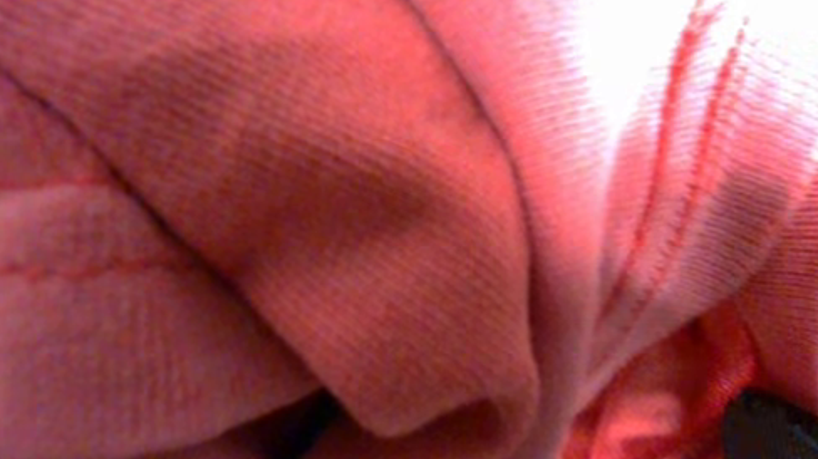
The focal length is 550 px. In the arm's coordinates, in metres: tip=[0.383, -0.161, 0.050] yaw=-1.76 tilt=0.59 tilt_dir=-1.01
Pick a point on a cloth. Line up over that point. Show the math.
Cloth: pixel (411, 168)
Where the gripper would land: (465, 419)
Gap right in the picture ≈ -0.021 m
Gap up in the picture ≈ 0.042 m
Picture right, in the arm's axes = (cos(yaw), sin(yaw)) = (cos(-1.76), sin(-1.76)) = (-0.188, -0.982)
Picture up, in the arm's axes = (-sin(yaw), cos(yaw)) = (0.982, -0.188)
Move = gap right · picture right + gap up · picture up = -0.021 · (-0.188, -0.982) + 0.042 · (0.982, -0.188) = (0.045, 0.013) m
Goal = tip + move = (0.383, -0.161) + (0.045, 0.013) = (0.428, -0.148) m
Distance to move = √(0.045² + 0.013²) = 0.047 m
Lined up before moving (within 0.02 m)? 0.047 ≥ 0.02, so no
